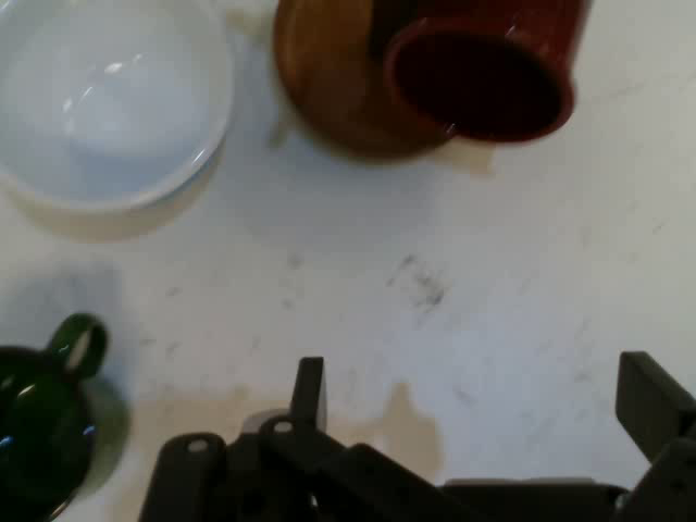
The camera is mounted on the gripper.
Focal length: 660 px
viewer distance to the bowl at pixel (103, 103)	41.6 cm.
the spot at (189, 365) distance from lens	39.7 cm.
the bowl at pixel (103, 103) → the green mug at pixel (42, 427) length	19.9 cm.
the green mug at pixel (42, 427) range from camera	38.4 cm.
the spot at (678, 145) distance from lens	42.1 cm.
